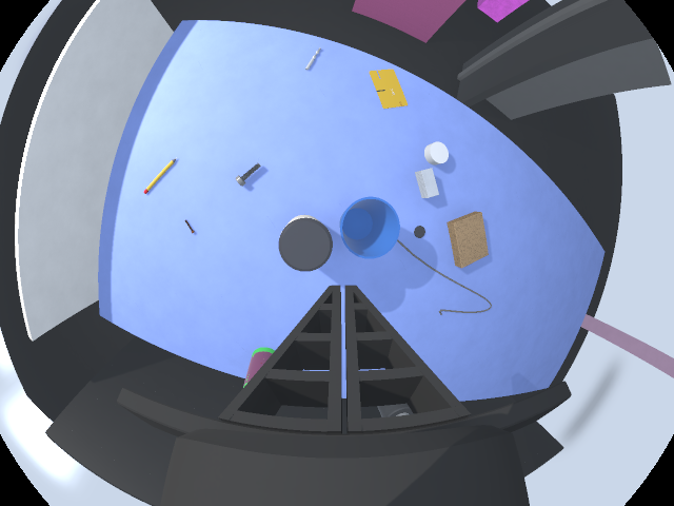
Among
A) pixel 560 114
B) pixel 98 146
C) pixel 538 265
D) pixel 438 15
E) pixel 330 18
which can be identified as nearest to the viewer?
pixel 98 146

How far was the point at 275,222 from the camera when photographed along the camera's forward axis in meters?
0.389

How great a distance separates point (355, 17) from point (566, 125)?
2.234 m

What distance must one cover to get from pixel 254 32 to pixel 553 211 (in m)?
0.876

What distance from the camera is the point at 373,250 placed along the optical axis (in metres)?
0.355

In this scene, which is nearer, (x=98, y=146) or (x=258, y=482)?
(x=258, y=482)

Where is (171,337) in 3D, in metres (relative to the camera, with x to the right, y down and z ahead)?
(-0.351, 0.179, 0.396)

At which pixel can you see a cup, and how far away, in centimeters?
(370, 228), 41.1 centimeters

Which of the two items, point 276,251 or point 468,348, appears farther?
point 468,348

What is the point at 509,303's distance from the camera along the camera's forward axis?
51.1 cm

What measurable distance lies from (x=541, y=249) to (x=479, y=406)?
2.540 feet

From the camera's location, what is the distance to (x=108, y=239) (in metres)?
0.336

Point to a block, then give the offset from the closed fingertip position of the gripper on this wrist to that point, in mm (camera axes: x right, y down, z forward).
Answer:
[427, 183], offset (157, -139, 298)

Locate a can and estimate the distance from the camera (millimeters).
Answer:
[305,244], 281 millimeters

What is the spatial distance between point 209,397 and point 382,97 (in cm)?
82.0

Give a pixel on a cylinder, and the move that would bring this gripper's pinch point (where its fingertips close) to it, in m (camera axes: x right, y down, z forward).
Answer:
[436, 153], offset (0.180, -0.199, 0.293)

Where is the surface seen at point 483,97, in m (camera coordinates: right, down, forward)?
(0.809, -0.855, 0.938)

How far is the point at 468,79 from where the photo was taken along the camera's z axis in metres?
1.049

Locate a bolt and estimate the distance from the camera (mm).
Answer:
[246,175], 355 mm

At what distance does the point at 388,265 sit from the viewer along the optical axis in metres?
0.433

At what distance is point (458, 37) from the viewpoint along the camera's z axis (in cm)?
106.9

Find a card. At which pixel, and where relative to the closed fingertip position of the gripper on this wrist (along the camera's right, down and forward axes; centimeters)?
[388, 89], offset (9.4, -32.5, 27.7)

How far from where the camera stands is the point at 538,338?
0.580m
